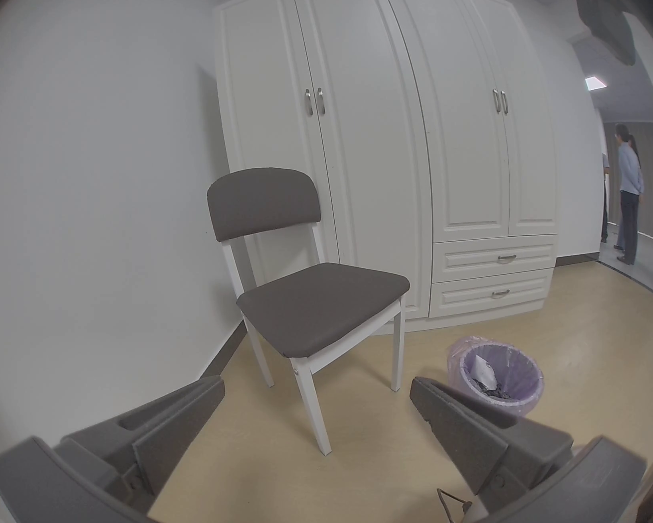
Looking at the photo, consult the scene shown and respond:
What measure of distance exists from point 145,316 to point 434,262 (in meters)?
1.117

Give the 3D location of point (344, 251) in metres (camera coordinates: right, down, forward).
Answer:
(0.074, -0.043, 0.857)

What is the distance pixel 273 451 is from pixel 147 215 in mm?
891

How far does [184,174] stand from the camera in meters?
0.781

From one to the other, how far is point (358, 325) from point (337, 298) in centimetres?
9.6

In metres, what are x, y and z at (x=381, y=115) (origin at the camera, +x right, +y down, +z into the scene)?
(0.210, -0.557, 0.687)

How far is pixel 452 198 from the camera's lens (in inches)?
29.87

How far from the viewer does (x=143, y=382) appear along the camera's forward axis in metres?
0.430

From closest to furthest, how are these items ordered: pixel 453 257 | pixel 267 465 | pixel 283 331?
1. pixel 283 331
2. pixel 267 465
3. pixel 453 257

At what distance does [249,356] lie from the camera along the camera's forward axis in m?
0.931

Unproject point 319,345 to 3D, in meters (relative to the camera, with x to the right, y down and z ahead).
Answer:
(-0.012, 0.145, 0.338)

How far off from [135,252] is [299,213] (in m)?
0.572

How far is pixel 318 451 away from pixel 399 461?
23.5 centimetres

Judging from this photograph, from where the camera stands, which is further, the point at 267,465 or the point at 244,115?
the point at 244,115

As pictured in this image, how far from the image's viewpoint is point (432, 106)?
2.155ft

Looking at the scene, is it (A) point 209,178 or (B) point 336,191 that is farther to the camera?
(A) point 209,178

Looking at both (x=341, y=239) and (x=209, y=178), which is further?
(x=209, y=178)

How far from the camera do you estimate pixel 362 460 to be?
42.1cm

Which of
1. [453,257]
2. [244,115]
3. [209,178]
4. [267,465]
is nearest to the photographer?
[267,465]

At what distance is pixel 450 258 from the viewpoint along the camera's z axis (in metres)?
0.830

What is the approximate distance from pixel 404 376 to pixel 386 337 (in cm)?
26.5

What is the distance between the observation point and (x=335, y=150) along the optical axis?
2.429 feet

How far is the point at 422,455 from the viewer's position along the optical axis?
1.308 ft
